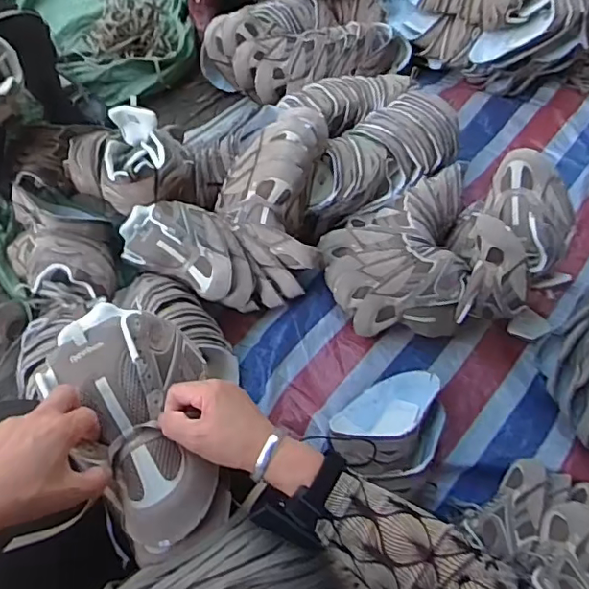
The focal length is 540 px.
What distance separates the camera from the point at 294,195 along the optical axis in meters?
1.03

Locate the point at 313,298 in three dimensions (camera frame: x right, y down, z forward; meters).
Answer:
(0.038, 0.009, 1.109)

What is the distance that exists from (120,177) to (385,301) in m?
0.54

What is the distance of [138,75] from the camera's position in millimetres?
1397

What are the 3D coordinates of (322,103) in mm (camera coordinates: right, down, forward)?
(61, -412, 1174)

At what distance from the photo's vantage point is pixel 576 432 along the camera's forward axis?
3.052ft

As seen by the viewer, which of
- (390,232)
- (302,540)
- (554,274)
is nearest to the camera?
(302,540)

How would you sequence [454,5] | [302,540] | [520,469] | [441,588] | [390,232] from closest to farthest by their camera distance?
[441,588] < [302,540] < [520,469] < [390,232] < [454,5]

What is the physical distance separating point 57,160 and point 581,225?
122.4 cm

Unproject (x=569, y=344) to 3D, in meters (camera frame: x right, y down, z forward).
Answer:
(0.501, 0.092, 0.993)

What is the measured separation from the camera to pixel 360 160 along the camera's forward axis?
108.8 cm

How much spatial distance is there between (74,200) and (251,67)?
1.718 feet

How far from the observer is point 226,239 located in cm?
102.5

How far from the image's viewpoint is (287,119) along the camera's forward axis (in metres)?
1.05

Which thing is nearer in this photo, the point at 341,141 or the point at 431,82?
the point at 341,141

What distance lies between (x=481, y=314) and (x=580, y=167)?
26.48 inches

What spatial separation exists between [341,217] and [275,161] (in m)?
0.24

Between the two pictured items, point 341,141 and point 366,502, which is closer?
point 366,502

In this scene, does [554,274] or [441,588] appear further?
[554,274]

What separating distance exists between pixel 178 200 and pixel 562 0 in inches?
40.38

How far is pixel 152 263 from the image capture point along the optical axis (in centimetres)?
102.6

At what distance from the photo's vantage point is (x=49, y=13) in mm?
1581

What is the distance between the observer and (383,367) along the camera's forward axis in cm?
104.0
